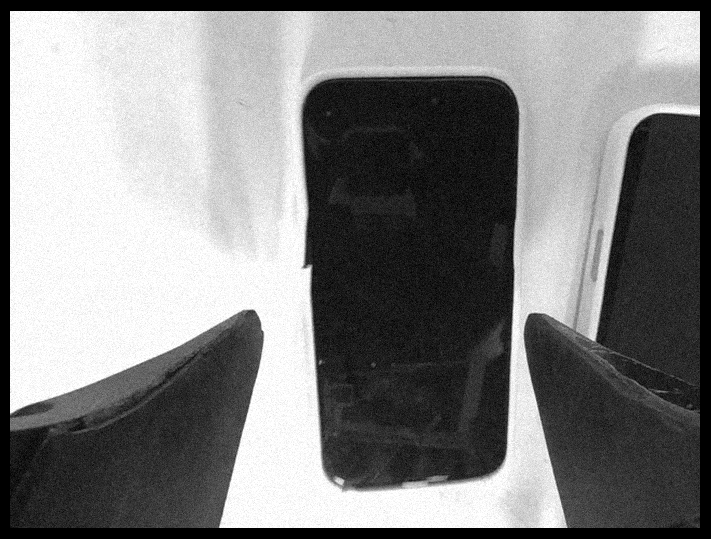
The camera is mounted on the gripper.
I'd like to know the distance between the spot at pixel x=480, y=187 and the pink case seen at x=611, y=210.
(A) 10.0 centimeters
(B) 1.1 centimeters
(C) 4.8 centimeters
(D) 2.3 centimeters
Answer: (C)
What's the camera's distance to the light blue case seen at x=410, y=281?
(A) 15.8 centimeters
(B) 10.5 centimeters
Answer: (A)
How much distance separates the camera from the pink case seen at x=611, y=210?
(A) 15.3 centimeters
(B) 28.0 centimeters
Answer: (A)
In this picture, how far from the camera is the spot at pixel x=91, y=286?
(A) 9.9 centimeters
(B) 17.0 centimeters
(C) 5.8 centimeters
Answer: (B)
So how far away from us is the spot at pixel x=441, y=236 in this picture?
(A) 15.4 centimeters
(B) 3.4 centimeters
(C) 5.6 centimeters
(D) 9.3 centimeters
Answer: (A)
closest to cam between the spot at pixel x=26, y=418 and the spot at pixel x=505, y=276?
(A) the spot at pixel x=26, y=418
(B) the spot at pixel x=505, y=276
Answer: (A)
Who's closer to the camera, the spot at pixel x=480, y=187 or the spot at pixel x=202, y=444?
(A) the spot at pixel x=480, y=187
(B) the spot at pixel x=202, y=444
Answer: (B)
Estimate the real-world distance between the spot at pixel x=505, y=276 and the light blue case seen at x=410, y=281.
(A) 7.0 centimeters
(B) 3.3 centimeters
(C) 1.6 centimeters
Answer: (B)
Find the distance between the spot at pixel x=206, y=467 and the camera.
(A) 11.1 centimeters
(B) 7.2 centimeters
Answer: (A)
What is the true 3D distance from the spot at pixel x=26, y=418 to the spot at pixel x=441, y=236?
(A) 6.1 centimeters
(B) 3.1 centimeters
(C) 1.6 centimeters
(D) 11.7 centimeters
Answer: (D)
